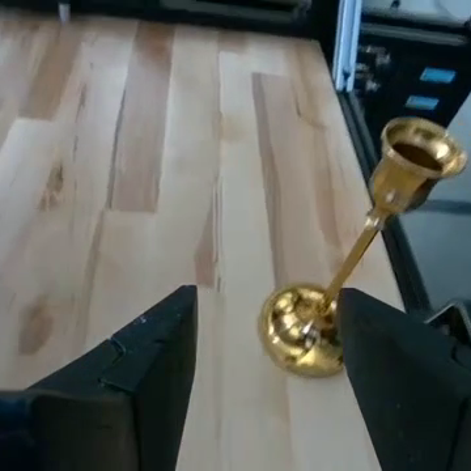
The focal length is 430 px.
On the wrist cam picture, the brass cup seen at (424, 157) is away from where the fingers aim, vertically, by 29 millimetres up.
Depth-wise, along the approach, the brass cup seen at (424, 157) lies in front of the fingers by 72 millimetres.
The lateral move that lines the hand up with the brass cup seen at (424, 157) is 67 millimetres to the right.
